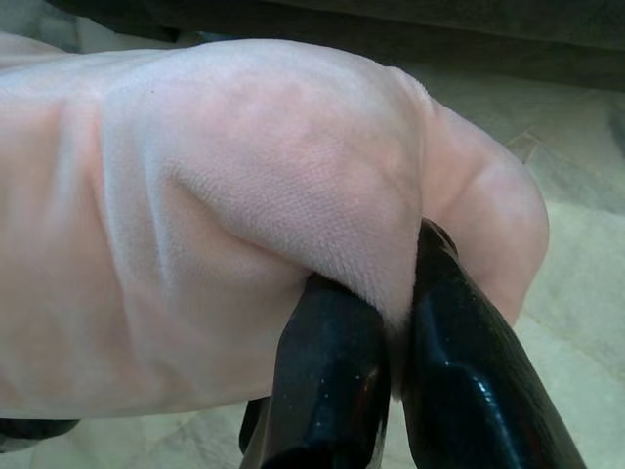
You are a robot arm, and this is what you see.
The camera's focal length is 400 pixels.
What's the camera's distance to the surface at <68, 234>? ~92 mm
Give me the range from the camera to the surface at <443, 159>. ~107 mm
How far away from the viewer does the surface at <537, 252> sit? ~107 mm
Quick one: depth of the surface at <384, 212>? ~63 mm
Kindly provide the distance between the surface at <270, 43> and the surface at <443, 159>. ~55 mm
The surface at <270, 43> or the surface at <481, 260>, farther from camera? the surface at <481, 260>
